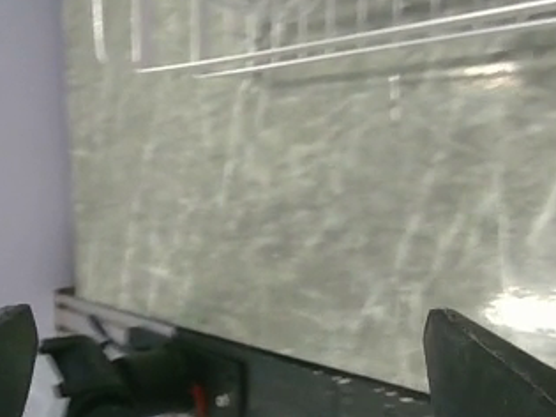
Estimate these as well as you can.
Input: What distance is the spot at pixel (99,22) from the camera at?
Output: 76.7 centimeters
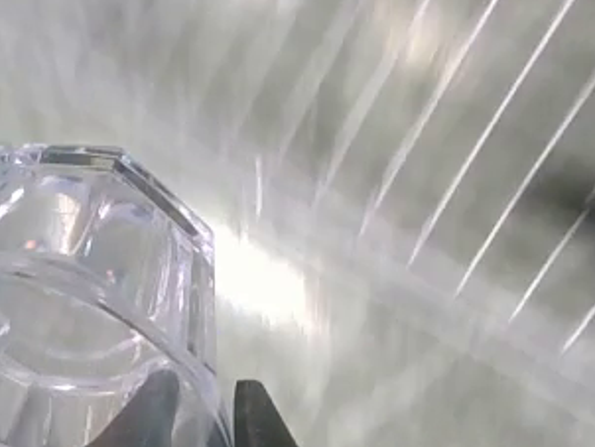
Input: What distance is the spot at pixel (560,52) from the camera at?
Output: 36.8 centimeters
